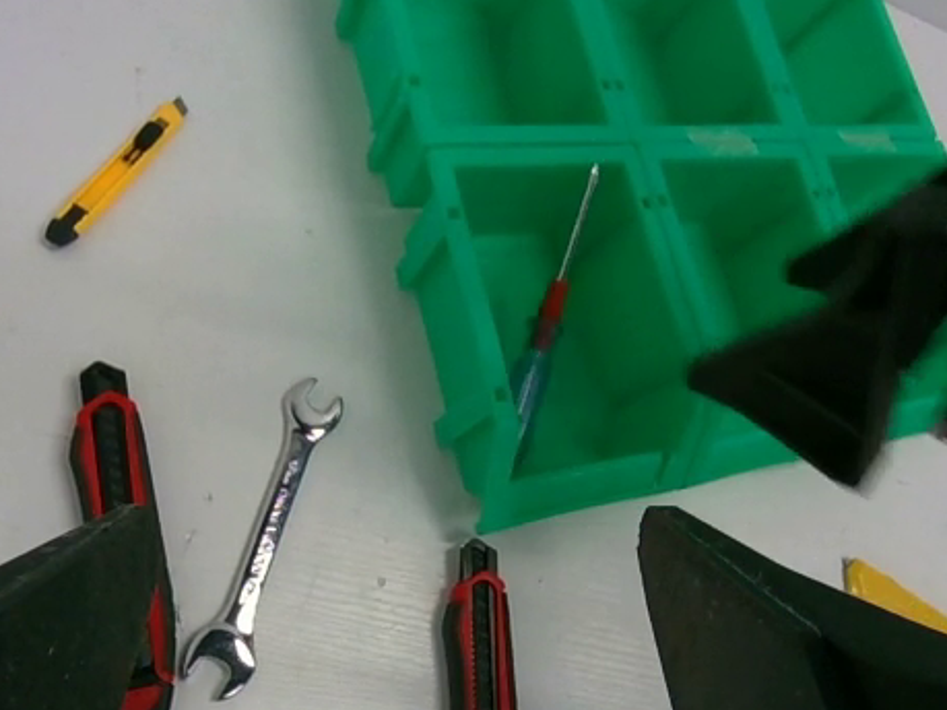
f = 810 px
| remaining stroke from the gripper tips to the wrench near (223,640) | 7.4 cm |
| the wrench near (223,640) horizontal offset from tool tip | left by 8.5 cm |
